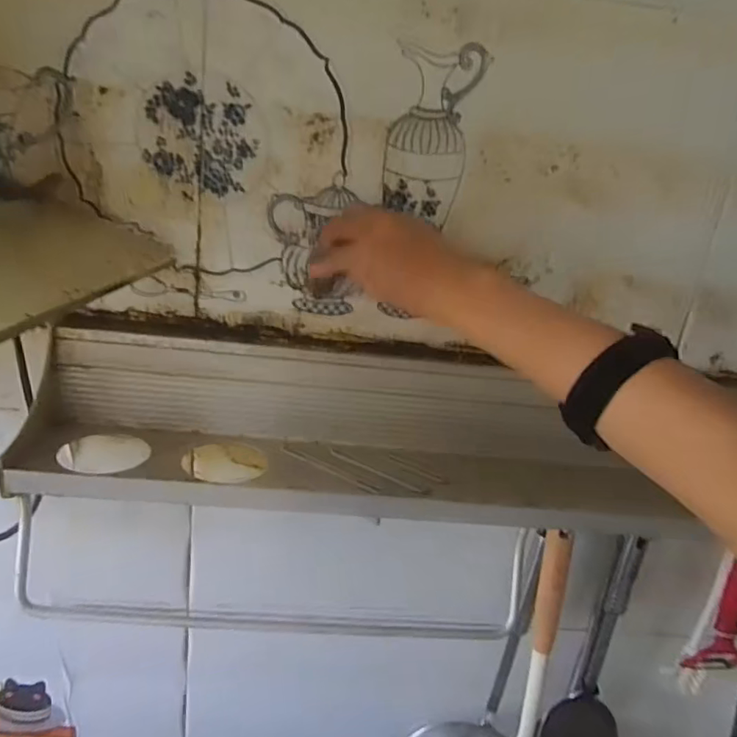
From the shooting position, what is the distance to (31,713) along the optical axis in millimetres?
590

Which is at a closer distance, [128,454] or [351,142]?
[351,142]

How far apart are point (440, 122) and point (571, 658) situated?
0.617 meters

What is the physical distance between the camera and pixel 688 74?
467mm

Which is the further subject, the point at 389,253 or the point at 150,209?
the point at 150,209

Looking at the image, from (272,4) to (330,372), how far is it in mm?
289

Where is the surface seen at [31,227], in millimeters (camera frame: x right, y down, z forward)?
(-265, -111, 406)

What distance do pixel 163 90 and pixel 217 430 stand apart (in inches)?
11.04

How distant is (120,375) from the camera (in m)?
0.443

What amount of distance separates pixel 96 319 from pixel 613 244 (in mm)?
462

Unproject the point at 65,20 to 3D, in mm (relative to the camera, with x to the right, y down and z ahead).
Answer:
(-228, -261, 395)

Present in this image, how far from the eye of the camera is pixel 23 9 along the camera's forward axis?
0.389 meters

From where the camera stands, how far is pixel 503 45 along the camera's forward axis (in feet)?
1.445

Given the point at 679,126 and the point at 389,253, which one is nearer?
the point at 389,253

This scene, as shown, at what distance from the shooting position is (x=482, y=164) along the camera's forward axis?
468 mm

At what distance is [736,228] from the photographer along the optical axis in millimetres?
516

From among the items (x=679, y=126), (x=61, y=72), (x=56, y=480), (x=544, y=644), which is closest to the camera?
(x=56, y=480)

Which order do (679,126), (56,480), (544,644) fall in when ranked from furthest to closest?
(544,644) → (679,126) → (56,480)

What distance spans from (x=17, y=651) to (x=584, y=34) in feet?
2.663

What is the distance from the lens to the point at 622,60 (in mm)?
461

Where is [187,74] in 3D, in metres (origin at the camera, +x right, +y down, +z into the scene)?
(-0.143, -0.229, 0.418)

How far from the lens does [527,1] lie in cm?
43.4

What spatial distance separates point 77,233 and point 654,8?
493 mm
